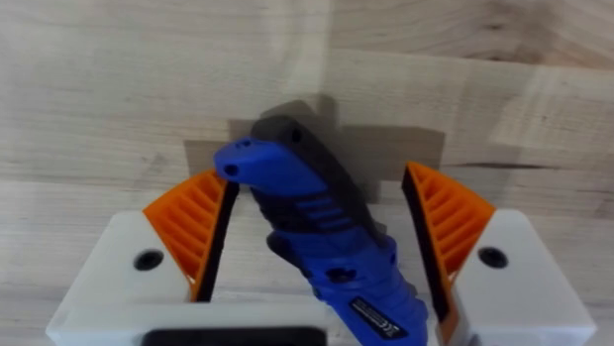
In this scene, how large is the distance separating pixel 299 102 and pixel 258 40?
37 mm

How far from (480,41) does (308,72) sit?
8.5cm

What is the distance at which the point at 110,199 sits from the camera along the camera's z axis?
0.226 meters

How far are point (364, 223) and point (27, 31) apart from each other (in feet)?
0.640

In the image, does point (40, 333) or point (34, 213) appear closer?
point (34, 213)

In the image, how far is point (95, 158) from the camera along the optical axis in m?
0.210

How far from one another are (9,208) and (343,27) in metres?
0.233

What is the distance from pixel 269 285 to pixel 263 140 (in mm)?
128

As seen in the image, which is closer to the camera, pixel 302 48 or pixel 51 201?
pixel 302 48

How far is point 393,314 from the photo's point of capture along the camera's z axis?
227 millimetres

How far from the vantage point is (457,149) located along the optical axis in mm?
205

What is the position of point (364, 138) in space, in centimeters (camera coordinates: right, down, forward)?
(3.2, -1.9, 20.1)

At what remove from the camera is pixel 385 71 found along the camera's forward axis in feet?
0.594

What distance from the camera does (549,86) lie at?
18.4cm

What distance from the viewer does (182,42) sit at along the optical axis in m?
0.175

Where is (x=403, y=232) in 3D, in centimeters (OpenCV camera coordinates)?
(6.3, 3.9, 23.8)

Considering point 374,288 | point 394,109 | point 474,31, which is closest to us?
point 474,31

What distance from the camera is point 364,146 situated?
204 mm

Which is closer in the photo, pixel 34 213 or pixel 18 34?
pixel 18 34

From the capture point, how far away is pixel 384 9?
0.166 metres

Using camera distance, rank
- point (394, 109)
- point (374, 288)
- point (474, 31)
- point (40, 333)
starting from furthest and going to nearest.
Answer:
1. point (40, 333)
2. point (374, 288)
3. point (394, 109)
4. point (474, 31)

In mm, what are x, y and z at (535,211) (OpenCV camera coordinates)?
(145, 24, 228)

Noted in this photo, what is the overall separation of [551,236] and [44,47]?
1.031ft
